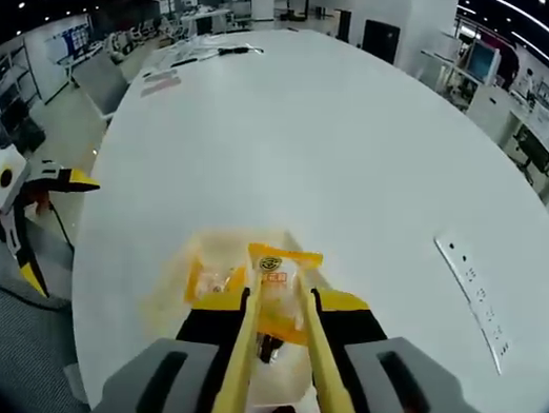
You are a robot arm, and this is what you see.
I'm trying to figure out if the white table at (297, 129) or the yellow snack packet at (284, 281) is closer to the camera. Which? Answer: yellow snack packet
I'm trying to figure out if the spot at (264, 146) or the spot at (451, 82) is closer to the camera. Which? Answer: spot at (264, 146)
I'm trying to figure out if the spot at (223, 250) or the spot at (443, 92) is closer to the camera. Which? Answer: spot at (223, 250)
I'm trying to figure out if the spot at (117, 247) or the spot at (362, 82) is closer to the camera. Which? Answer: spot at (117, 247)
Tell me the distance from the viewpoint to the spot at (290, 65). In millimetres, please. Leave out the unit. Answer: 692
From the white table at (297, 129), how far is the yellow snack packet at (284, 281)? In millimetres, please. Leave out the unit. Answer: 378
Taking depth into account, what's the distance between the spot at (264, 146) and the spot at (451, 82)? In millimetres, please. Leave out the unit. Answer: 3478
